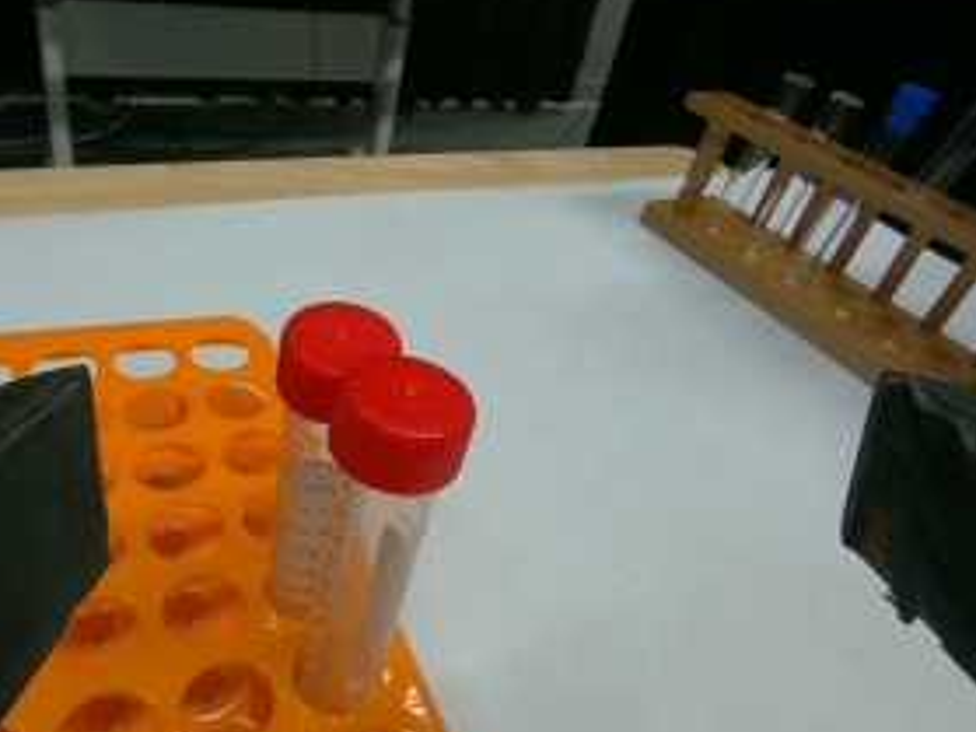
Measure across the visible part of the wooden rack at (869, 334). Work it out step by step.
True size ≈ 8.7 cm
Opposite edges: (844, 361), (923, 194)
Apparent size = √((923 - 844)² + (361 - 194)²) = 185 px
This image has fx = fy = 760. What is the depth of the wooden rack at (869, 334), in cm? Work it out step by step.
Depth = focal length × true size / apparent size = 760 × 8.7 / 185 = 35.7 cm
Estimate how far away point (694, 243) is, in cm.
45.9
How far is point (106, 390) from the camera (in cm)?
21.4
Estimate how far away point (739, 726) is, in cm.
21.7
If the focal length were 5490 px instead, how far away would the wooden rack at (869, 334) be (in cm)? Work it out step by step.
Depth = focal length × true size / apparent size = 5490 × 8.7 / 185 = 258.2 cm
